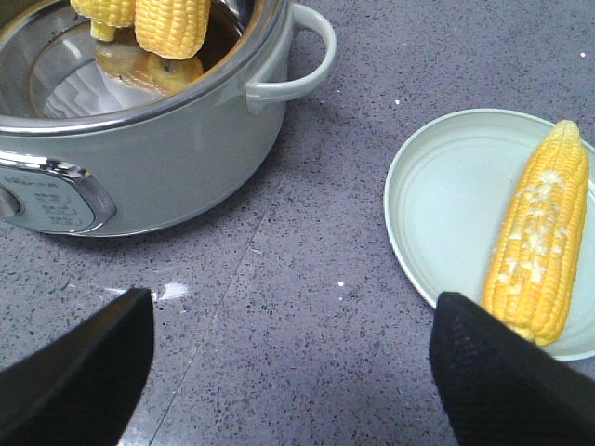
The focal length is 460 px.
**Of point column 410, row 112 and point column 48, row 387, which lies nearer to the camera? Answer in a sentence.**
Looking at point column 410, row 112 and point column 48, row 387, the camera sits closer to point column 48, row 387.

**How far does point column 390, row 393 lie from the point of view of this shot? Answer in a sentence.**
In camera coordinates, point column 390, row 393 has a depth of 300 mm.

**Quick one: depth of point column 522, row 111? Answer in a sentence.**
Point column 522, row 111 appears at a camera distance of 421 mm.

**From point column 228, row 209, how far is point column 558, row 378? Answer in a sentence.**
Going straight from point column 228, row 209 to point column 558, row 378 covers 291 mm.

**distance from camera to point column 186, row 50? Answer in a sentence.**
In camera coordinates, point column 186, row 50 has a depth of 319 mm.

